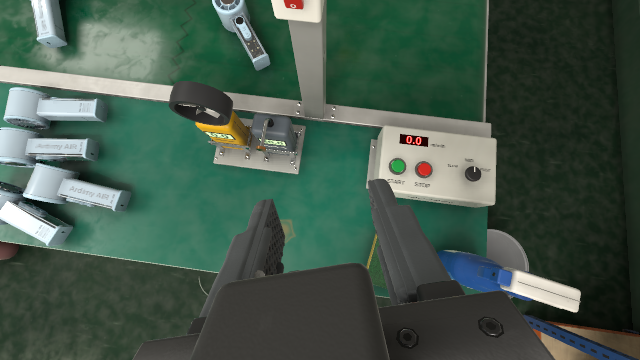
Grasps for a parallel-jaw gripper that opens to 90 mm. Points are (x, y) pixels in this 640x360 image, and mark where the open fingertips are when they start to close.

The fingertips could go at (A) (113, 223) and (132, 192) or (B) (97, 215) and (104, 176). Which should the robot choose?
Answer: B

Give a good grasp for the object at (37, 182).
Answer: [[82, 209], [95, 177]]

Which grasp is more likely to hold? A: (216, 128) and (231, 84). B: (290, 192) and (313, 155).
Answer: A

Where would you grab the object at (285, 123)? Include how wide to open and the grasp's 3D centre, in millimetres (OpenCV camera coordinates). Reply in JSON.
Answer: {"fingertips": [[191, 127], [225, 79]], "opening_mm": 82, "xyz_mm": [-153, -106, 377]}

